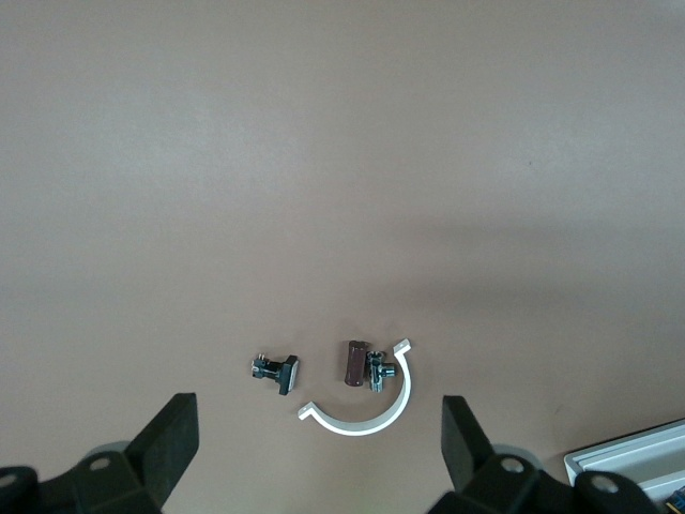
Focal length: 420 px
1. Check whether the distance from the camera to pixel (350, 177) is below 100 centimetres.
yes
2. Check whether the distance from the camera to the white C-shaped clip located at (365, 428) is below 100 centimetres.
yes
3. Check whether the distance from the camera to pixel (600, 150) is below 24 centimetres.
no
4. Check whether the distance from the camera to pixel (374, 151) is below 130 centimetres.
yes
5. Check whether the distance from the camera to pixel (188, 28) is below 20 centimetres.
no
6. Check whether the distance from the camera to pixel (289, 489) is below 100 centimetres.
yes
